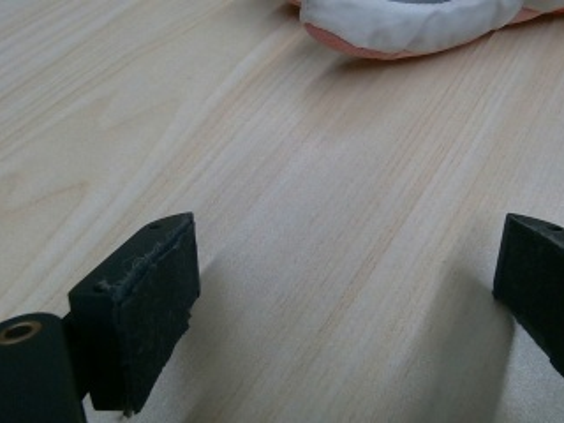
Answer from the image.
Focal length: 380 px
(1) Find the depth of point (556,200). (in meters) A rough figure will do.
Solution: 0.11
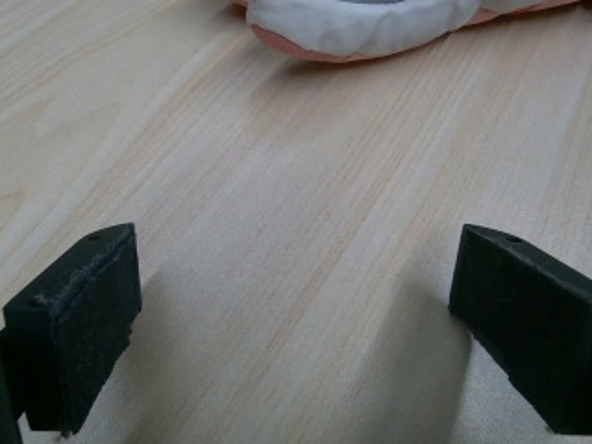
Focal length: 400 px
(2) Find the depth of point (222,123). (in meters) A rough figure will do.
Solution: 0.13
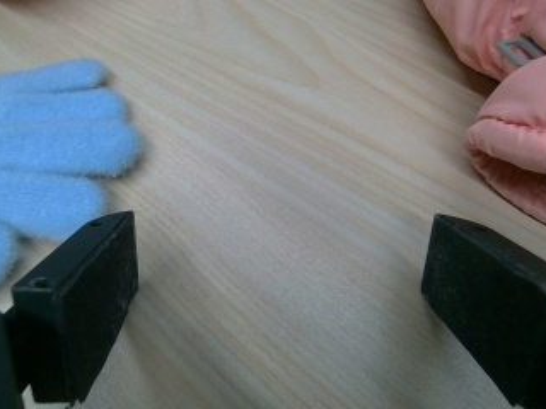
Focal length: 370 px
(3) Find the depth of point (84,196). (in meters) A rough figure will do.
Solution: 0.10
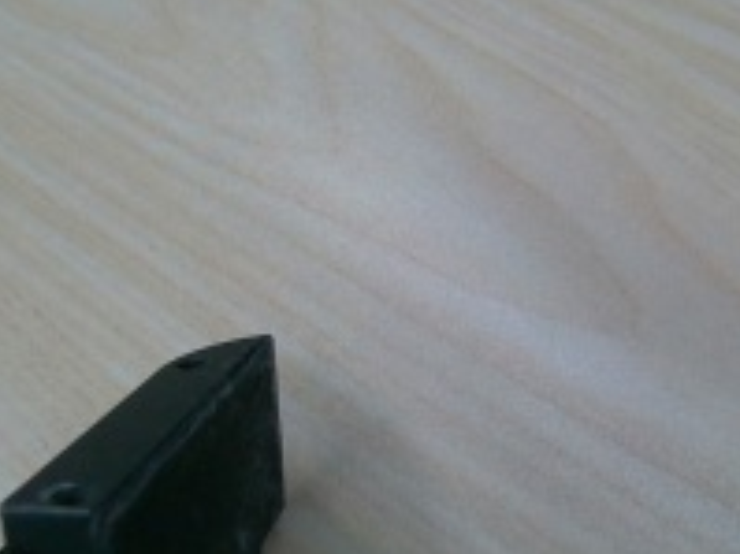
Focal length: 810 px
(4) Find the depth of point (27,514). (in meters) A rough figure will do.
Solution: 0.06
